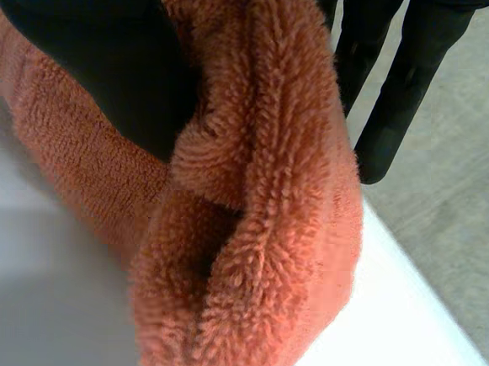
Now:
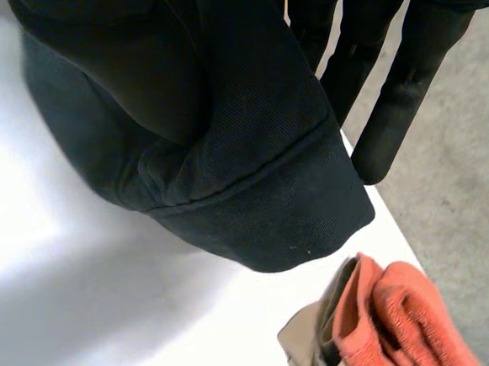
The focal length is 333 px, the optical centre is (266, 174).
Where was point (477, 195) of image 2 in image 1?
out of view
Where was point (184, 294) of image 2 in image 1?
out of view
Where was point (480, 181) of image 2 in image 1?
out of view
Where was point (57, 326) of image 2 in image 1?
out of view
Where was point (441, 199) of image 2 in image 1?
out of view
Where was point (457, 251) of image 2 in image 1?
out of view
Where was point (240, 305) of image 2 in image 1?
out of view
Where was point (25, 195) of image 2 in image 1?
out of view
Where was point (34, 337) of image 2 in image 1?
out of view
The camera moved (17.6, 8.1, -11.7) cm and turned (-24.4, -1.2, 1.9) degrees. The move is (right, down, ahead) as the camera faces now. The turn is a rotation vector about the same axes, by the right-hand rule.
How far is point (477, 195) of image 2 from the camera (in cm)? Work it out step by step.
In image 1: out of view, so can't triangulate
Depth by eye ≈ 61.1 cm
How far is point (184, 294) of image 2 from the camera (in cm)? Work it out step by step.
In image 1: out of view, so can't triangulate
Depth by eye ≈ 28.7 cm
